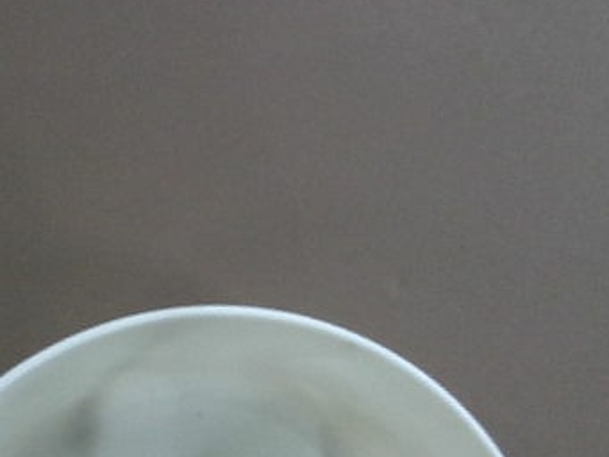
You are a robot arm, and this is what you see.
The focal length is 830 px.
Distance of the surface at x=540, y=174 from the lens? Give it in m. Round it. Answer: The camera is 0.21 m from the surface at x=540, y=174.
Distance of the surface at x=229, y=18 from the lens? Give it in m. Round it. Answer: The camera is 0.20 m from the surface at x=229, y=18.
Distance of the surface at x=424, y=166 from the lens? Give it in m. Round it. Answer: The camera is 0.20 m from the surface at x=424, y=166.
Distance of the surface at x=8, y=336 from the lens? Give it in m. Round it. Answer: The camera is 0.17 m from the surface at x=8, y=336.
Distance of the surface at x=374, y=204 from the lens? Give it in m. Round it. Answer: The camera is 0.20 m from the surface at x=374, y=204.
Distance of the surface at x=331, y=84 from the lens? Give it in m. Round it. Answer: The camera is 0.20 m from the surface at x=331, y=84.
